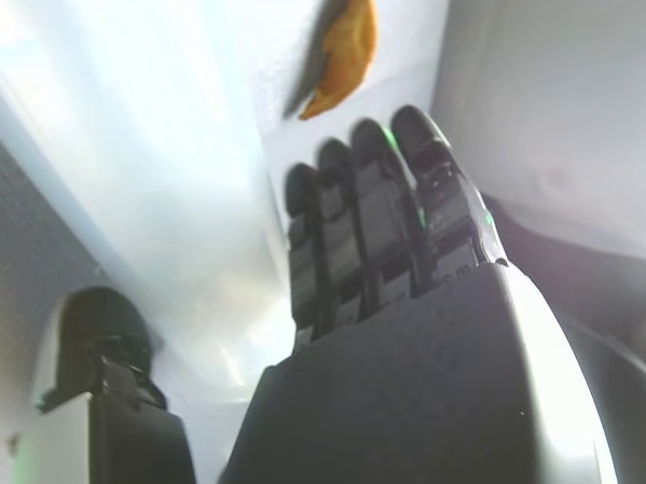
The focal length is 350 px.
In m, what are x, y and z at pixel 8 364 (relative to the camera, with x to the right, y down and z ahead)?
(-0.129, 0.050, 0.147)

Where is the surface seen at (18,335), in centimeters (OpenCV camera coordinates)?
(-12.3, 3.8, 14.6)

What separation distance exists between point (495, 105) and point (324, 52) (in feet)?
1.127

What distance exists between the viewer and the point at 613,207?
450mm

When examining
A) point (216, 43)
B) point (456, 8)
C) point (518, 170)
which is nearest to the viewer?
point (216, 43)

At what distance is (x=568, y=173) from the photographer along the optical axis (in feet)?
1.493

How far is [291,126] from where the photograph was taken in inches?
8.47

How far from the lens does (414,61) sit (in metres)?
0.313

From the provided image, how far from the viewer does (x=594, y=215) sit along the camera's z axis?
469 mm

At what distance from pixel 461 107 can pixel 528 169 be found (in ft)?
0.431

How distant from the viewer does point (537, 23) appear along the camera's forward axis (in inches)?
14.96

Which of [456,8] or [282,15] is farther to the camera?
[456,8]

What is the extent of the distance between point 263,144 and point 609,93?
0.425 meters

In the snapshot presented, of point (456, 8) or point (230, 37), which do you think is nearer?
point (230, 37)

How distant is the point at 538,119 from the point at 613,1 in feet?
0.443

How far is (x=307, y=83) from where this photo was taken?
209mm

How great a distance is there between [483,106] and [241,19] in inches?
15.85

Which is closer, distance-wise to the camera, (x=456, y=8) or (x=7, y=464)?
(x=7, y=464)

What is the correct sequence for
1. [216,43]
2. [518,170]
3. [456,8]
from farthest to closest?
[518,170] > [456,8] > [216,43]

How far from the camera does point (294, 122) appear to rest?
0.709 ft

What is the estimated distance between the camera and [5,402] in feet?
0.496

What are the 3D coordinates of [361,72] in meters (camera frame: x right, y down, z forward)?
(0.022, -0.097, 0.202)

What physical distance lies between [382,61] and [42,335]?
0.875 ft
